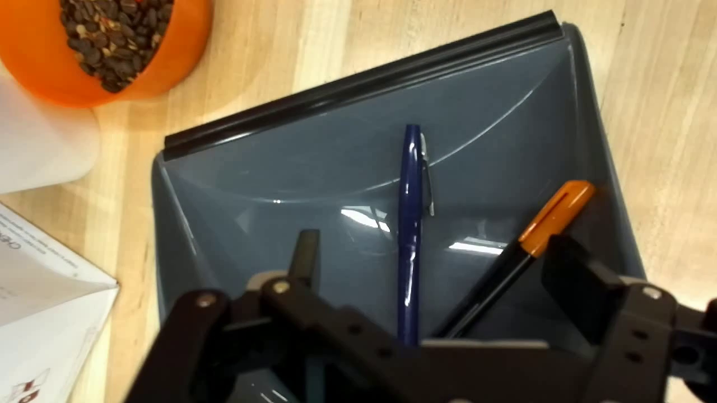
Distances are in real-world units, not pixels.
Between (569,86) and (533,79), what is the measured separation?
1.7cm

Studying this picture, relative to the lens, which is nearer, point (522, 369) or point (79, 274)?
point (522, 369)

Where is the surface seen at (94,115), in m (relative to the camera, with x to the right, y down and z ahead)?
(-0.172, -0.057, 0.269)

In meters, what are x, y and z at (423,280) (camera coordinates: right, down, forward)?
(0.035, 0.043, 0.223)

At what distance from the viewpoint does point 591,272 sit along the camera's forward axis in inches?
5.05

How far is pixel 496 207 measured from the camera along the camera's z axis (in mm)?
211

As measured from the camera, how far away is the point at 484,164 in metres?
0.210

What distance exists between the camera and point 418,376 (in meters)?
0.074

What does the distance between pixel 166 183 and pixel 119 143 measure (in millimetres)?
50

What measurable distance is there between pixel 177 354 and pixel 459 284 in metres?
0.162

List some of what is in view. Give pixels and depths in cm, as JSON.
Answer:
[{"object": "slim navy plastic pen", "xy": [410, 207], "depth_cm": 21.2}, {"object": "slim black plastic marker", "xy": [510, 270], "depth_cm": 20.7}, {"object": "wide grey plastic dustpan", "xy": [313, 167], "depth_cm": 23.0}]

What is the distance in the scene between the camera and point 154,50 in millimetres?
235

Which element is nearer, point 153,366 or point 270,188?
point 153,366

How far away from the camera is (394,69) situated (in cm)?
21.8

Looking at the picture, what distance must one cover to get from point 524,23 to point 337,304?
17.7cm

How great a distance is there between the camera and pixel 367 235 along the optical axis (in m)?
0.227

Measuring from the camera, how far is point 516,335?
0.706ft

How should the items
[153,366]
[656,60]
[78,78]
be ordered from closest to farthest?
1. [153,366]
2. [656,60]
3. [78,78]
